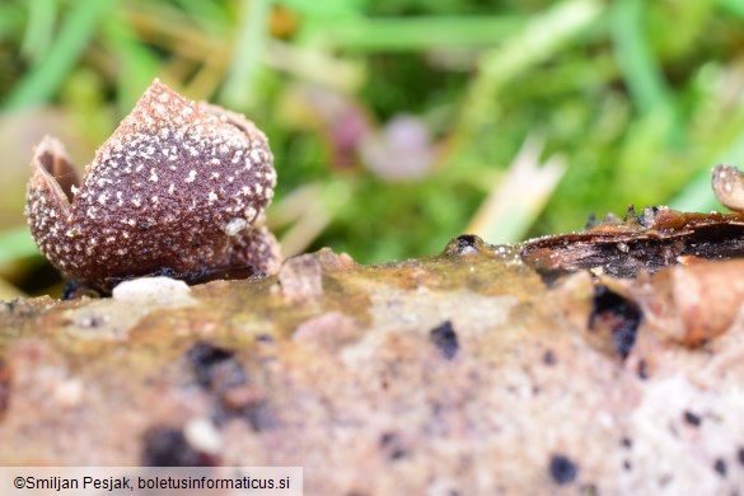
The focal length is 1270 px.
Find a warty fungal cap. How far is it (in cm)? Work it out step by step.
Location: (158, 197)
Opposite edges: (28, 218), (275, 179)
Apparent size = √((275 − 28)² + (218 − 179)²) = 250 px
True size ≈ 1.2 cm
Depth = focal length × true size / apparent size = 1270 × 1.2 / 250 = 6.1 cm
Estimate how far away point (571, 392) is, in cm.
5.0
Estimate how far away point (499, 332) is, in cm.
5.2
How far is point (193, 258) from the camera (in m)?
0.064
